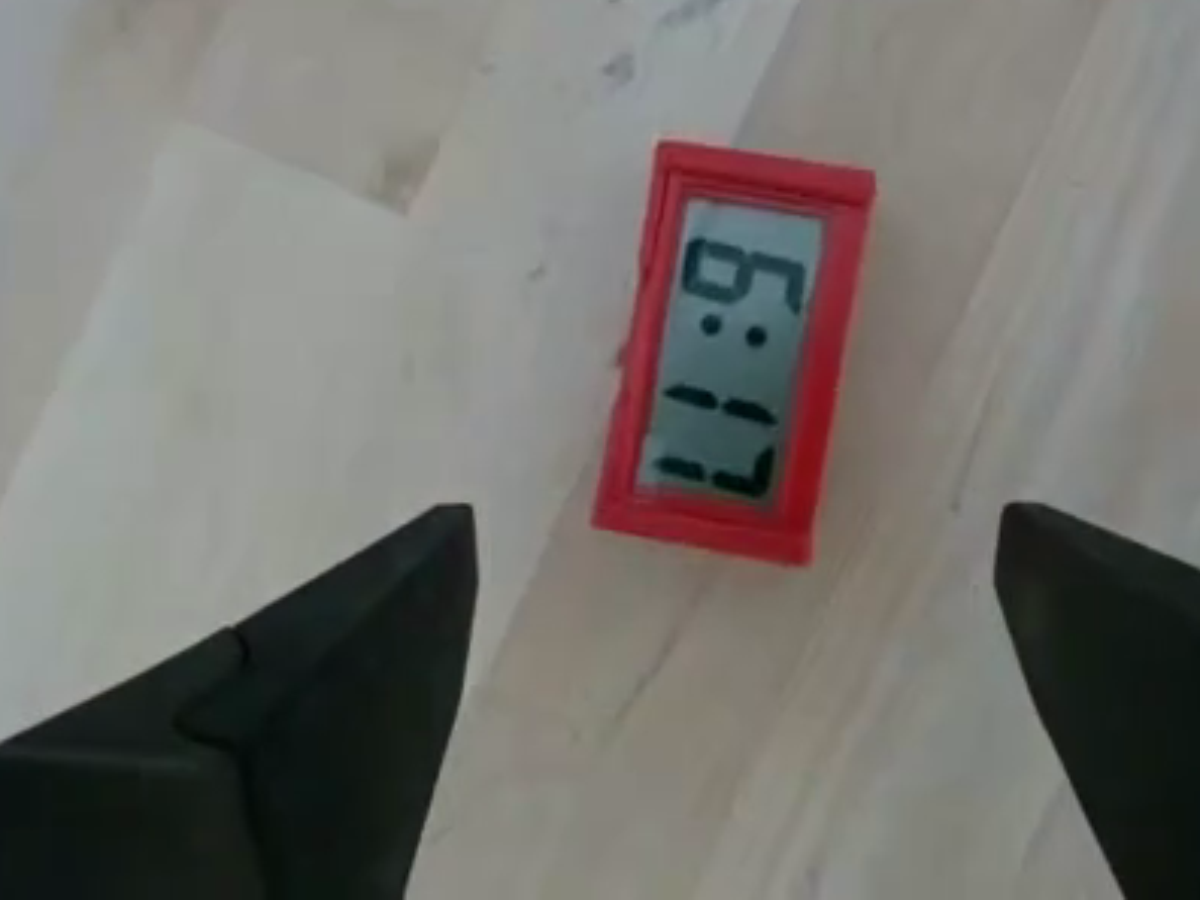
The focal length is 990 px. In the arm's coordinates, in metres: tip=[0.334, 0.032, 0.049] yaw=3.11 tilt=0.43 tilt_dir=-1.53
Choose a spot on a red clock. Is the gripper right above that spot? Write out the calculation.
Red clock: at (737, 392)
Where the gripper would land: (718, 512)
Offset right in the picture ≈ 0.002 m
Offset up in the picture ≈ 0.017 m
Picture right, in the arm's axes = (cos(yaw), sin(yaw)) = (cos(3.11), sin(3.11)) = (-1.000, 0.032)
Picture up, in the arm's axes = (-sin(yaw), cos(yaw)) = (-0.032, -1.000)
Move = offset right × picture right + offset up × picture up = 0.002 × (-1.000, 0.032) + 0.017 × (-0.032, -1.000) = (-0.003, -0.017) m
New position = tip + move = (0.334, 0.032) + (-0.003, -0.017) = (0.331, 0.015) m
Length of the move = √((-0.003)² + (-0.017)²) = 0.017 m
Lined up (within 0.02 m)? 0.017 < 0.02, so yes
